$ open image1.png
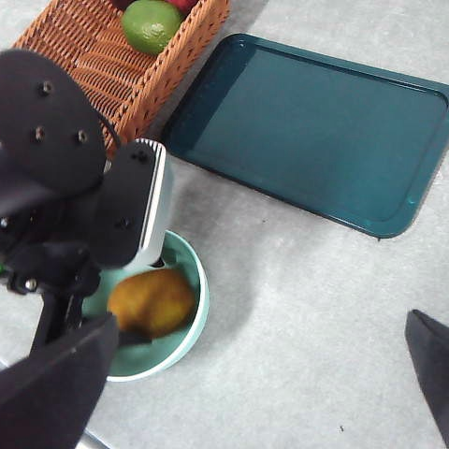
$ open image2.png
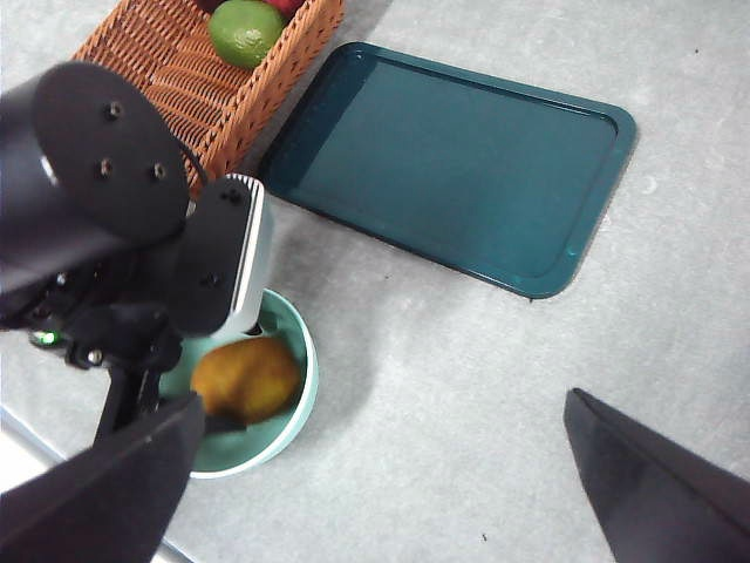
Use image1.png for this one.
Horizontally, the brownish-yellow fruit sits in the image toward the left.
